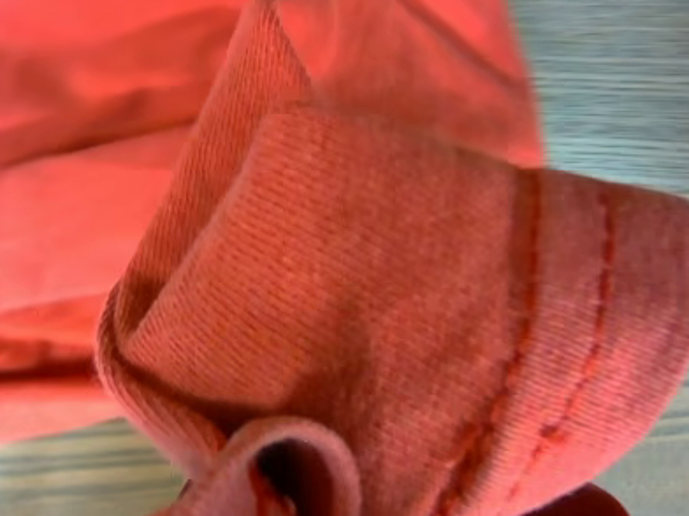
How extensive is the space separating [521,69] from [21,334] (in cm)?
19.0

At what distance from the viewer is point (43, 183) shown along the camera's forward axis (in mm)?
167

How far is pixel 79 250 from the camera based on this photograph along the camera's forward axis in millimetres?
179

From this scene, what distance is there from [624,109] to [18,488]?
0.971 feet

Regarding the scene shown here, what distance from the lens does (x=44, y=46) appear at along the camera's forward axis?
14.6cm

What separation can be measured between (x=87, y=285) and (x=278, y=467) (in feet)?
0.428

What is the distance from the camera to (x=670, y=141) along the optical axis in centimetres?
20.7

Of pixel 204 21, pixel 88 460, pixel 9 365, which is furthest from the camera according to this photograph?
pixel 88 460

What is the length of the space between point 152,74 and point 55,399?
131mm

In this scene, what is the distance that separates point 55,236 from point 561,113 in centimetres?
16.9

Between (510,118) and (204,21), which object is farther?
(510,118)

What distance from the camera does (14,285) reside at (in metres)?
0.180

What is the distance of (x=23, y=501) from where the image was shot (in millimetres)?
257

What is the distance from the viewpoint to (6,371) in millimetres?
199

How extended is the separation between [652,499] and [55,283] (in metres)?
0.345

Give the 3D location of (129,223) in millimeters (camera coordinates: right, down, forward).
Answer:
(-70, -11, 179)

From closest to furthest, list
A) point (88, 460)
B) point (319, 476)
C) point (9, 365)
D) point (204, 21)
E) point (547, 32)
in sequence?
1. point (319, 476)
2. point (204, 21)
3. point (547, 32)
4. point (9, 365)
5. point (88, 460)

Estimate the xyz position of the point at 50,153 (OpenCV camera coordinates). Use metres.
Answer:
(-0.090, -0.032, 0.165)

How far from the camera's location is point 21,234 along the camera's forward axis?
173 mm

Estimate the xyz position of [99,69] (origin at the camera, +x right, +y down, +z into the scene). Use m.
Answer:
(-0.069, -0.053, 0.152)

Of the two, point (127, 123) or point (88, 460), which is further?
point (88, 460)

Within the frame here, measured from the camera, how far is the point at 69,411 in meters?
0.215
